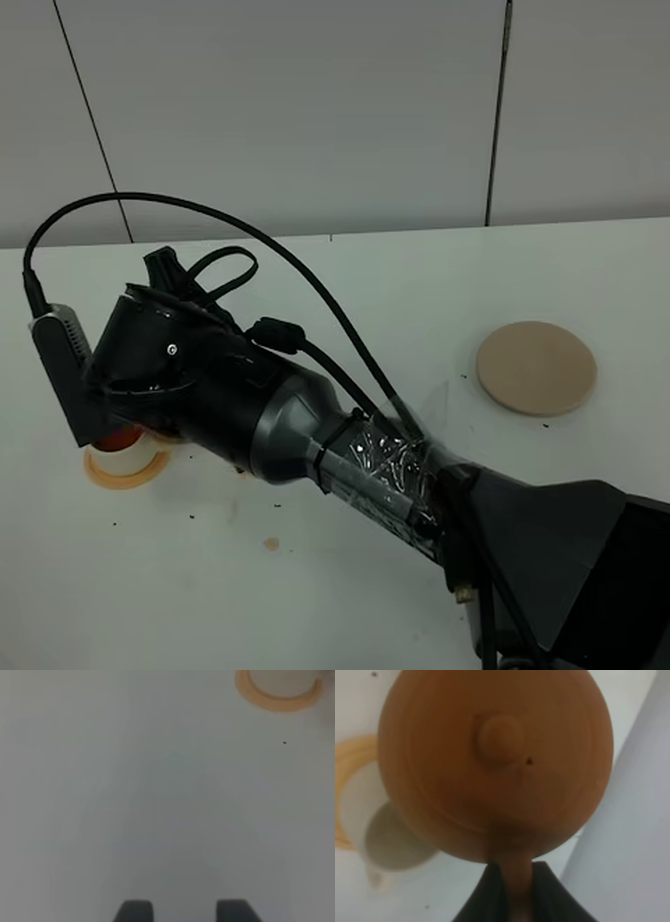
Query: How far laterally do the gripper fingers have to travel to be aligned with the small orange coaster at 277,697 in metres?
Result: 0.09m to the right.
